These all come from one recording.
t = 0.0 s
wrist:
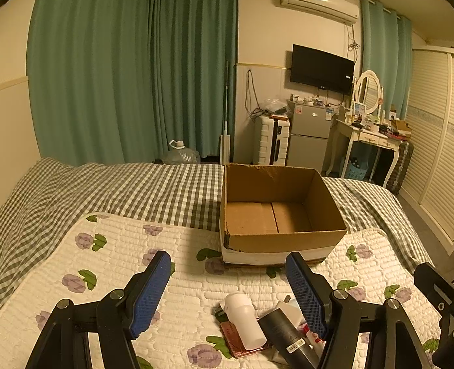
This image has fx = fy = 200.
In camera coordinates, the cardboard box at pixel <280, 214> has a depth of 18.3 inches.
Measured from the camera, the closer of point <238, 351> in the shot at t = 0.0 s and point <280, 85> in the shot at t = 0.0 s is point <238, 351> in the shot at t = 0.0 s.
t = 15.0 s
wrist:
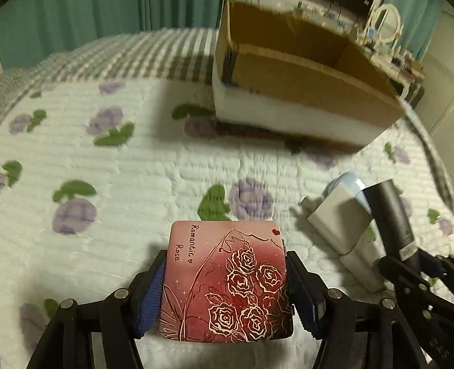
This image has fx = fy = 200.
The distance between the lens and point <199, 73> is 10.0 inches.
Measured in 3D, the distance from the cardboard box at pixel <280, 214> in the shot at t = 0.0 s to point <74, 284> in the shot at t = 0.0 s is 18.3 inches.
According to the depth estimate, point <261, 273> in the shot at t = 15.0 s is 3.7 inches from the camera.
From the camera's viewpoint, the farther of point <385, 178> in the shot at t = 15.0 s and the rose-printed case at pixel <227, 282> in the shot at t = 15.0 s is point <385, 178> in the shot at t = 15.0 s.
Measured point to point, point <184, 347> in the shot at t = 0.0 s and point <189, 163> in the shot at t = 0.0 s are 62.1 inches apart.
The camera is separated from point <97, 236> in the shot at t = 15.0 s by 5.0 inches.
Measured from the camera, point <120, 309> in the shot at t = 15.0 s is 2.3 inches away.
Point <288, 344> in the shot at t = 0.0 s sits 7.7 inches from the camera.
